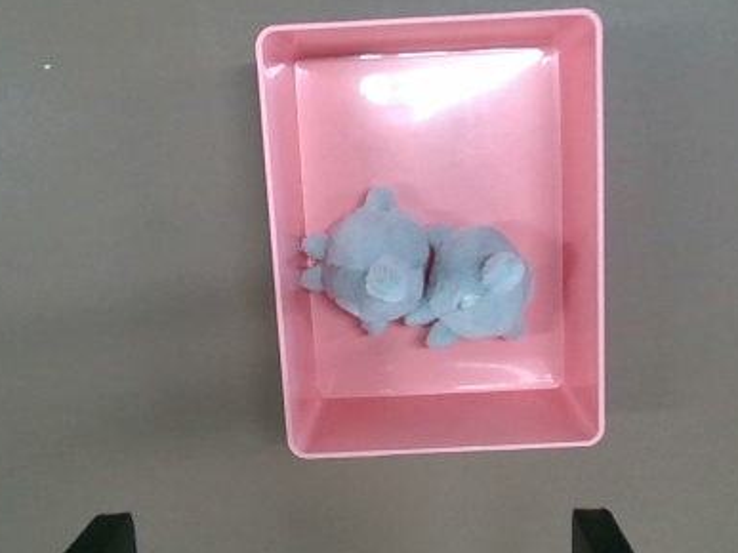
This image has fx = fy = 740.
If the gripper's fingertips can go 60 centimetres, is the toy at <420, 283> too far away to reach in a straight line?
no

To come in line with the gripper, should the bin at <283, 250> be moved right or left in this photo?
right

